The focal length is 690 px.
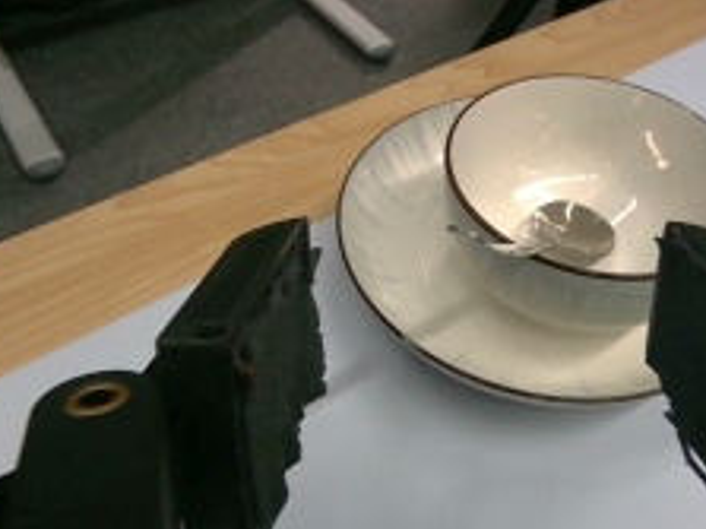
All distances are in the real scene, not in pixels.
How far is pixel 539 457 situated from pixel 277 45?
1519 mm

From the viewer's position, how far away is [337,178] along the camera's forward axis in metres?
0.385

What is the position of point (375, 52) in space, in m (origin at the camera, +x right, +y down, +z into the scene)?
(0.054, -0.487, 1.571)

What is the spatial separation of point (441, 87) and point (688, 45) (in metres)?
0.192

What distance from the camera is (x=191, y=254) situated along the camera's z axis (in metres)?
0.349

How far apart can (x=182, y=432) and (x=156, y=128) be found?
143.6cm

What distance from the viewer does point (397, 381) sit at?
10.76 inches

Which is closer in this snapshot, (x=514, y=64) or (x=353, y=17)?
(x=514, y=64)

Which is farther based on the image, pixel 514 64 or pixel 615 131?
pixel 514 64

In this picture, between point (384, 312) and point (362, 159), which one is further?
point (362, 159)

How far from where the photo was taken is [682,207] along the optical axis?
0.266m

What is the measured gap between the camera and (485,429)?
0.258 metres

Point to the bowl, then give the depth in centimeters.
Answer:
(596,197), 29.2 centimeters

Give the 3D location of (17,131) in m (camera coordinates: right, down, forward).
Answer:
(-0.630, -0.252, 1.359)

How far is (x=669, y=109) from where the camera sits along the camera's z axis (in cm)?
27.3

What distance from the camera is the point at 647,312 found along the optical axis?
23.4cm

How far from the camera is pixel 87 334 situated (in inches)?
12.54

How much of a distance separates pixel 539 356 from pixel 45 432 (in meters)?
0.219
